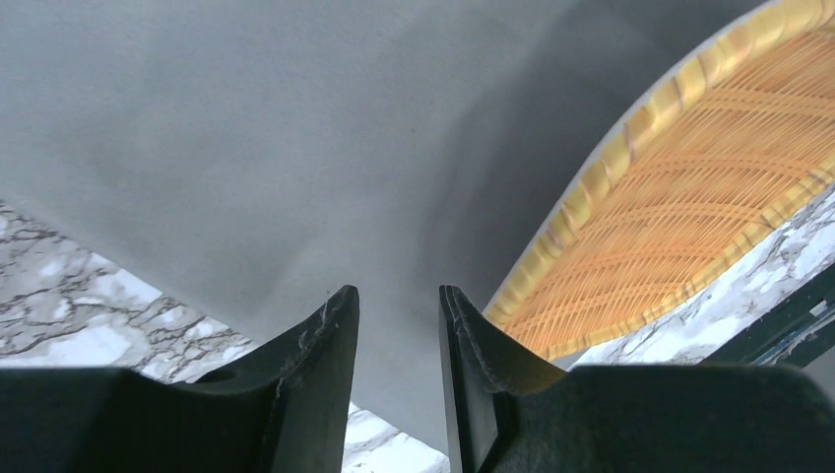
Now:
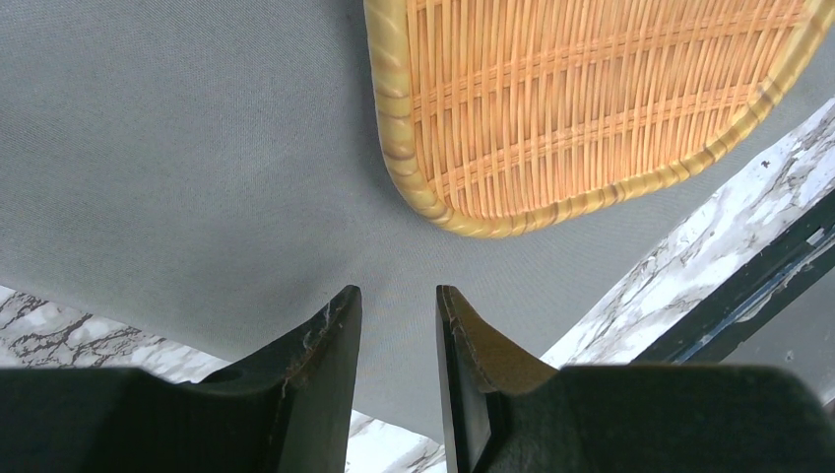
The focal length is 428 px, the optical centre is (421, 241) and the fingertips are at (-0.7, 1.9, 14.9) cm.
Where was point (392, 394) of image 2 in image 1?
[416, 412]
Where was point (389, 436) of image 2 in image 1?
[412, 449]
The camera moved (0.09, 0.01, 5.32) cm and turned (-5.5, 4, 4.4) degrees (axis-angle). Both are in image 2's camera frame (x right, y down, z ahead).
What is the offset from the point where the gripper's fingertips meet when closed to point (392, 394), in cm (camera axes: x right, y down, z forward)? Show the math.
Match in image 1: (416, 412)
Lens distortion: small
Without the rotation = (416, 412) rotated by (5.5, -4, -4.4) degrees = (398, 367)
Disparity in y = 367 - 394 = -27 px
Pixels from centre = 367 - 241 = 126 px
Depth = (focal length × move down - pixels from centre × move ahead) / disparity = (428 × 0.01 - 126 × 5.32) / (-27) = (4.28 - 670.32) / (-27) = -666.04 / (-27) = 24.7 cm
Right of the camera = (x - centre x) × depth / focal length = (392 - 421) × 24.7 / 428 = -1.7 cm
Down from the camera = (y - centre y) × depth / focal length = (394 - 241) × 24.7 / 428 = 8.8 cm
From the fingertips = (right, down, depth) - fingertips = (-1.7, 8.8, 24.7) - (-0.7, 1.9, 14.9) = (-1.0, 6.9, 9.8) cm
If I closed now, would that point be between the fingertips? no
